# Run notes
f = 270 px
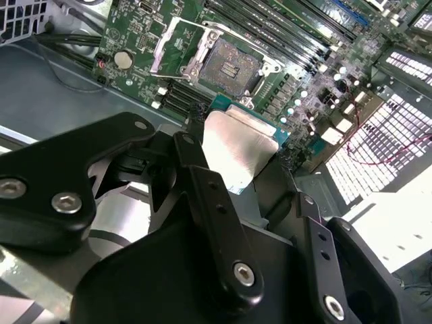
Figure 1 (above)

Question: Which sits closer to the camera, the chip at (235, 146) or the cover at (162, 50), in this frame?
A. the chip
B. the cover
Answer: A.

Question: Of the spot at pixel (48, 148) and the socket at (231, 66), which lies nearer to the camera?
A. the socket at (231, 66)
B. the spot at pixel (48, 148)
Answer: B.

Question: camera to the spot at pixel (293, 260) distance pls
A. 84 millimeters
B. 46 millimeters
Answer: A.

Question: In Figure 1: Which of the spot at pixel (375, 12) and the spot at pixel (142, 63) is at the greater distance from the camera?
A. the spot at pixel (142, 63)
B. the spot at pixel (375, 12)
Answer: A.

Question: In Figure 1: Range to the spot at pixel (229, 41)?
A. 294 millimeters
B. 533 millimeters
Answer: A.

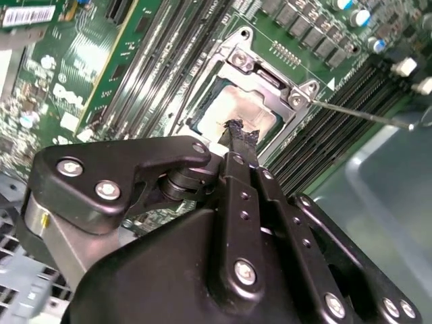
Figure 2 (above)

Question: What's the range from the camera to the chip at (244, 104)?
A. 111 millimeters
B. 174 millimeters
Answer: B.

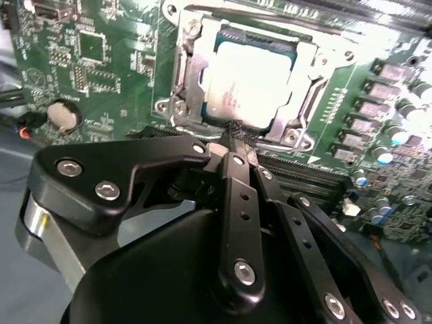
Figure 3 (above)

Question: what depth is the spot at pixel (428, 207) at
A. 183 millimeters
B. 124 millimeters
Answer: A.

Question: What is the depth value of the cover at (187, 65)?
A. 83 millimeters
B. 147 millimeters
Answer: B.

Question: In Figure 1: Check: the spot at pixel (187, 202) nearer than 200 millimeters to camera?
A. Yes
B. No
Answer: A.

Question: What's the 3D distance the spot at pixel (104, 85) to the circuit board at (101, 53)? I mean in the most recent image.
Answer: 20 millimeters.

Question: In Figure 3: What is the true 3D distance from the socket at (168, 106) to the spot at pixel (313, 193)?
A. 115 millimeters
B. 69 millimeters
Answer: A.

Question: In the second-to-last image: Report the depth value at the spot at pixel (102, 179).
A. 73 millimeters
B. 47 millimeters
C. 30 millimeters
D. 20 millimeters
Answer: A.

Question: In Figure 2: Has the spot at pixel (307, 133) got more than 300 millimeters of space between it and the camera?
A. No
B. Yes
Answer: A.

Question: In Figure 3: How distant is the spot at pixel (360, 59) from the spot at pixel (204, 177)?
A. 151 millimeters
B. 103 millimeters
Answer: B.

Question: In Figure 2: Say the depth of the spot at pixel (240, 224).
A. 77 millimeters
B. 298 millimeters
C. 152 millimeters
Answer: A.

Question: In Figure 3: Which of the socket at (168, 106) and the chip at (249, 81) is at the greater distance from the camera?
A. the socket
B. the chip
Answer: A.

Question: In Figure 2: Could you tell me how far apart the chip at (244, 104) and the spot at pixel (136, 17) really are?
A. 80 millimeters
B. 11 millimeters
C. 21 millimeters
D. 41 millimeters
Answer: A.

